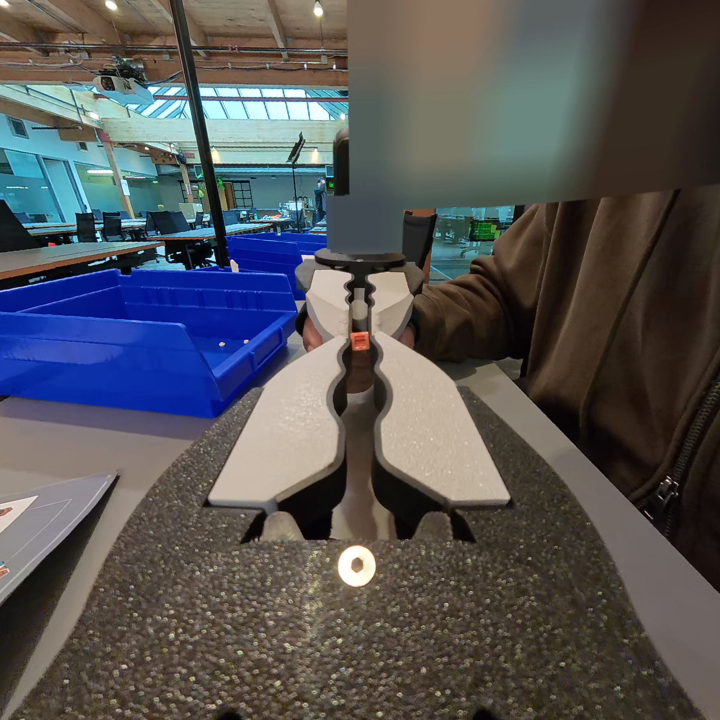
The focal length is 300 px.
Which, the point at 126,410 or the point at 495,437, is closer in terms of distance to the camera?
the point at 495,437

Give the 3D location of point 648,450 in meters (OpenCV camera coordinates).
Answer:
(0.209, 0.065, 0.218)

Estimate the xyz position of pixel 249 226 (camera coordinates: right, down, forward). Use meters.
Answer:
(-1.772, -2.138, 4.832)

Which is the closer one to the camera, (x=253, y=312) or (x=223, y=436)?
(x=223, y=436)

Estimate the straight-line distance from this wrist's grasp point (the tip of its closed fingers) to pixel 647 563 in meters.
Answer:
0.210

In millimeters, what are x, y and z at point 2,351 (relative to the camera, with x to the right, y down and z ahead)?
(-345, -8, 291)

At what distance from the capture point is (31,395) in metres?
0.322

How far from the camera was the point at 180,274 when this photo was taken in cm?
44.2

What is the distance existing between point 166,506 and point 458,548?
2.28 inches

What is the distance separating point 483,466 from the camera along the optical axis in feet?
0.232

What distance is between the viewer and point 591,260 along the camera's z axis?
10.19 inches

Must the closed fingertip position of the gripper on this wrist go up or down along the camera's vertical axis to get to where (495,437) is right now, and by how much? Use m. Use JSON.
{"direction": "down", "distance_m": 0.029}

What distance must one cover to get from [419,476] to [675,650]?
185 mm

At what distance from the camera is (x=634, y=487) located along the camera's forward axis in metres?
0.230

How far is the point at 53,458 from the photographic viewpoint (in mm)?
250

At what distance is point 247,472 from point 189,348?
0.705ft

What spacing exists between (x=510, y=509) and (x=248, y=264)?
94.6cm

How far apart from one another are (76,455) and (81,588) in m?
0.132

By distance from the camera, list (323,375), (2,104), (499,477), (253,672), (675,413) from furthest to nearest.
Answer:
(2,104)
(675,413)
(323,375)
(499,477)
(253,672)

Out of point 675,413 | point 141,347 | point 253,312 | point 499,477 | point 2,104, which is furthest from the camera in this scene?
point 2,104

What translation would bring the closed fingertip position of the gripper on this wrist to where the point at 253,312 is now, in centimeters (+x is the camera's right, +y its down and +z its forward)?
(-15.6, -6.1, 30.1)

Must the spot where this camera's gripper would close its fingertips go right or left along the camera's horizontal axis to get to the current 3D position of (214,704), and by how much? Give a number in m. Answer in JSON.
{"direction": "left", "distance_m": 0.017}

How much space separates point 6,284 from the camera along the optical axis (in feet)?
4.979

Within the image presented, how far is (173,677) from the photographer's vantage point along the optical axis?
0.128ft

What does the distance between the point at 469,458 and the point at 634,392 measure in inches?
9.22

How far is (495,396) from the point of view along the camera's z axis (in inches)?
12.70

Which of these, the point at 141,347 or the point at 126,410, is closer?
the point at 141,347
